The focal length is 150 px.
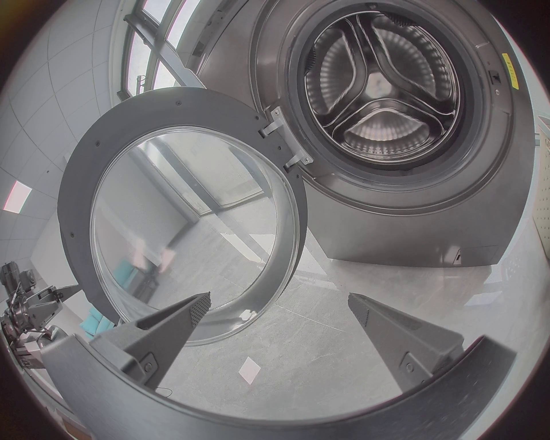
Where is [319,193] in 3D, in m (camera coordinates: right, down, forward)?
(0.107, -0.064, 0.348)

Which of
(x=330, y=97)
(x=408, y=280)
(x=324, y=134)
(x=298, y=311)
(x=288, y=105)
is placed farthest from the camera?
(x=298, y=311)

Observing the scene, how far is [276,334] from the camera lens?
0.46 metres

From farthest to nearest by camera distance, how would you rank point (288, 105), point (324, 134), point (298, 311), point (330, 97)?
point (298, 311) → point (330, 97) → point (324, 134) → point (288, 105)

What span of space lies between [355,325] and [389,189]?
1.240 feet

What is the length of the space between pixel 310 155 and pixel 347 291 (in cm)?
43.3

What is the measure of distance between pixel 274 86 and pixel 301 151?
0.14m

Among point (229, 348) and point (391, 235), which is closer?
point (391, 235)

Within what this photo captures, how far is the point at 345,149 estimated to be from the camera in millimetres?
302

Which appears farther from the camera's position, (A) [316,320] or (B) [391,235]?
(A) [316,320]

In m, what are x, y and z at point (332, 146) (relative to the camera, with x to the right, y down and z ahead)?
(0.126, -0.162, 0.299)

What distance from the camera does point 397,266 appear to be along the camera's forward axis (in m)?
0.38

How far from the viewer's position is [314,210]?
1.321 feet

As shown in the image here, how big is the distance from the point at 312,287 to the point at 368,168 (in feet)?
1.48

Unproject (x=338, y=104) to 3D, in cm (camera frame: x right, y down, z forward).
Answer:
(20.8, -37.9, 39.2)

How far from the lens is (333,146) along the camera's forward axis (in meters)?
0.30

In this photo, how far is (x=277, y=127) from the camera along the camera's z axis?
0.885 ft

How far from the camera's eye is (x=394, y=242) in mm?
321

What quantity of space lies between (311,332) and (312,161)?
1.632 feet

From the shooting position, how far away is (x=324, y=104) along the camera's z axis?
41.9 cm

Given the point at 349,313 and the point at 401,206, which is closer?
the point at 401,206

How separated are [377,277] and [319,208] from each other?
303 millimetres

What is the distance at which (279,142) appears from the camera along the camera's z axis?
0.867 ft
